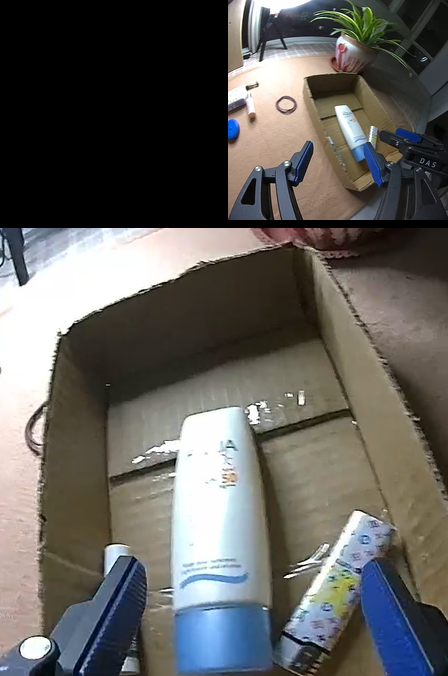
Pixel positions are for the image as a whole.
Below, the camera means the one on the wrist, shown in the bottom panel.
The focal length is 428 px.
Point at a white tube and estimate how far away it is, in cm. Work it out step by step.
Position in the image: (219, 519)
Endpoints: (171, 542), (269, 540)
Size in the image = sqrt((269 - 171)^2 + (542 - 540)^2) = 98 px
Actual size ≈ 4.7 cm
Depth = focal length * actual size / size in the image = 428 * 4.7 / 98 = 20.5 cm
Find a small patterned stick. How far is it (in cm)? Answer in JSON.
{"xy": [335, 592], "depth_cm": 18.4}
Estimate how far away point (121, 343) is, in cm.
27.1
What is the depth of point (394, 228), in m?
0.31
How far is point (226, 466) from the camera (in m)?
0.21
